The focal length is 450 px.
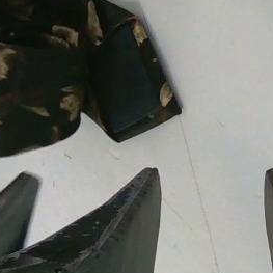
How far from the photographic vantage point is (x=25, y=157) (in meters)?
0.387

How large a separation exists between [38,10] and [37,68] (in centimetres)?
5.3

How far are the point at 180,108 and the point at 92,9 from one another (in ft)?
0.252

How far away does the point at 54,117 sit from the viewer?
0.840 feet

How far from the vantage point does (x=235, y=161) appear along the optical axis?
0.747 ft

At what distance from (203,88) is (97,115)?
0.080 metres

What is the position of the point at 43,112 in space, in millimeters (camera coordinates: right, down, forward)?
(-49, -13, 252)

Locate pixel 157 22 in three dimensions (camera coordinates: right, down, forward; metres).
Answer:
(0.012, -0.061, 0.239)

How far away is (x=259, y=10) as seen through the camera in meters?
0.192

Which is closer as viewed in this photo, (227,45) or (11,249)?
(11,249)

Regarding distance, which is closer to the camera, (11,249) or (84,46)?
(11,249)

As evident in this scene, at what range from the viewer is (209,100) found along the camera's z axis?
0.229 meters

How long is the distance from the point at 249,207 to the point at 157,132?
0.230ft

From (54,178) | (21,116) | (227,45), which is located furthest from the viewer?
(54,178)

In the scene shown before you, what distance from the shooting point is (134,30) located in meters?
0.245

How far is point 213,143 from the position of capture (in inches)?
9.24

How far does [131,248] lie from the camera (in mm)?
103

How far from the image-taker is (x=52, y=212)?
1.252 feet

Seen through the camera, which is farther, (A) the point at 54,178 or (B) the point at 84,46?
(A) the point at 54,178

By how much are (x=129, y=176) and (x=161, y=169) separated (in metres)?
0.032

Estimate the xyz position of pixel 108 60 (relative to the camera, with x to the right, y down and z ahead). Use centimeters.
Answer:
(-1.5, -4.4, 26.5)

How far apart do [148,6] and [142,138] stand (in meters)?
0.079

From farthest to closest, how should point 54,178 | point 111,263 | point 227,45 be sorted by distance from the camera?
point 54,178
point 227,45
point 111,263
